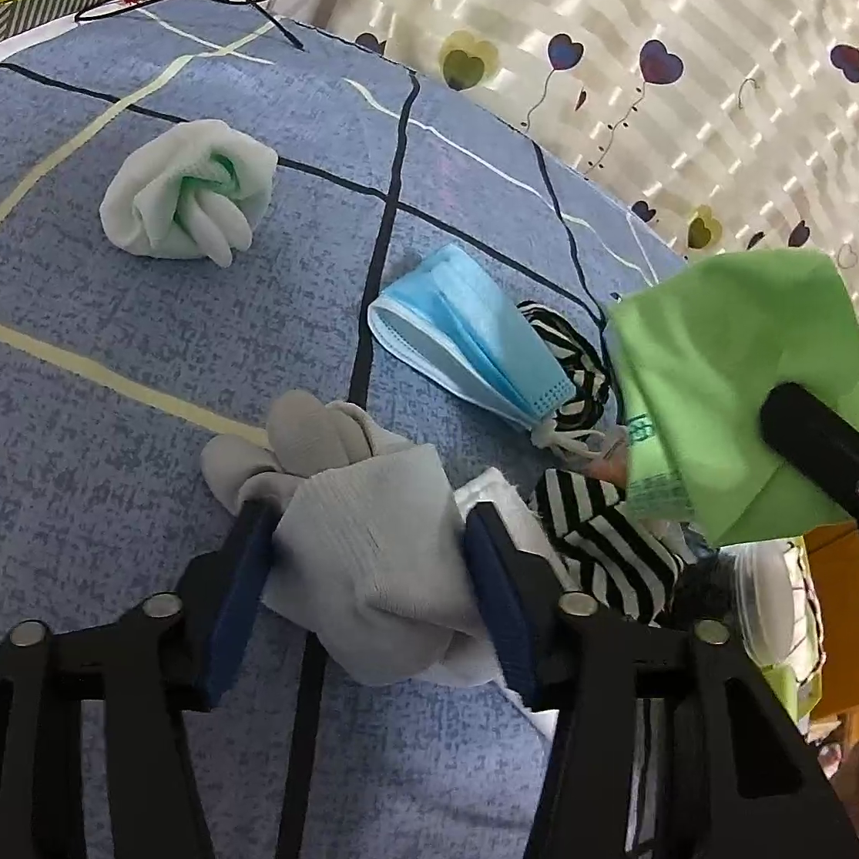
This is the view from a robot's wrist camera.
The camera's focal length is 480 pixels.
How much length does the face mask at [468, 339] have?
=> 85 millimeters.
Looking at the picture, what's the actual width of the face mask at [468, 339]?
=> 46 millimeters.
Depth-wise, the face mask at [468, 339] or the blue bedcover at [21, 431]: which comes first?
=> The blue bedcover.
